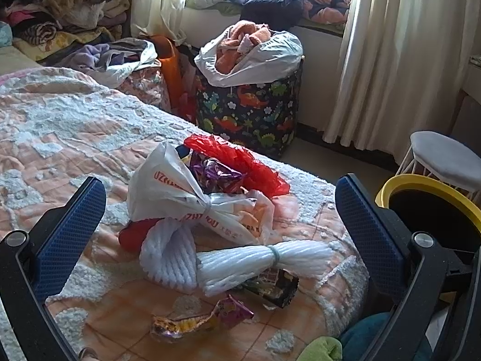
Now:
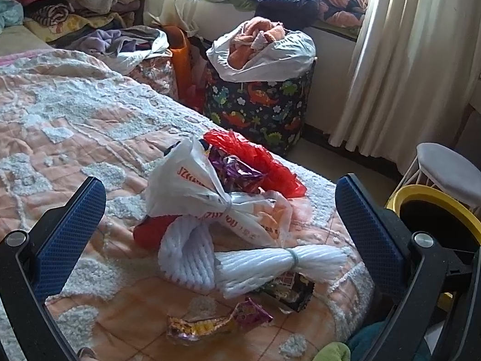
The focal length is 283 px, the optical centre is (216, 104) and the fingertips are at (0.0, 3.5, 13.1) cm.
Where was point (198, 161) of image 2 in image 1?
[173, 165]
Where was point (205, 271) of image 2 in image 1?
[187, 271]
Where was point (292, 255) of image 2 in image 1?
[273, 251]
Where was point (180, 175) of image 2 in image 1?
[157, 180]
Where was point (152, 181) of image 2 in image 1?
[131, 188]
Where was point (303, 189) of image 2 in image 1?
[287, 187]
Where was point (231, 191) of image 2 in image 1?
[211, 193]
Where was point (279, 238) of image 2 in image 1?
[261, 236]
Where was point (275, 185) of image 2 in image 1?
[256, 184]
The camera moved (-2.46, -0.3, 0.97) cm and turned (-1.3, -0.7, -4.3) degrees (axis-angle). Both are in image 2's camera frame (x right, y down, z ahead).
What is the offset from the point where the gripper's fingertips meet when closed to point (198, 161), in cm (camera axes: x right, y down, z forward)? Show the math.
In image 1: (173, 165)
Lens distortion: small
Corrected for the turn = (173, 165) rotated by (1.3, 0.7, 4.3) degrees = (173, 155)
Disparity in x = 173 - 198 = -25 px
Pixels from centre = 173 - 216 = -43 px
Depth = (focal length * move right - pixels from centre * move ahead) / disparity = (283 * (-2.46) - (-43) * 0.97) / (-25) = (-696.18 - (-41.71)) / (-25) = -654.47 / (-25) = 26.2 cm
Right of the camera = (x - centre x) * depth / focal length = (198 - 216) * 26.2 / 283 = -1.7 cm
Down from the camera = (y - centre y) * depth / focal length = (161 - 104) * 26.2 / 283 = 5.3 cm
Offset = (right, down, depth) - fingertips = (-1.7, 5.3, 26.2) - (0.0, 3.5, 13.1) = (-1.7, 1.8, 13.1) cm
Would the fingertips close on that exact spot? no
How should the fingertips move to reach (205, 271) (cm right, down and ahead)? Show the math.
In image 1: (187, 271)
Lens distortion: too large to triangulate
Depth by eye ~ 21.0 cm
Right of the camera ~ -1.0 cm
Down from the camera ~ 14.2 cm
Offset = (right, down, depth) - fingertips = (-1.0, 14.2, 21.0) - (0.0, 3.5, 13.1) = (-1.0, 10.7, 7.9) cm
Would the fingertips close on that exact spot? no
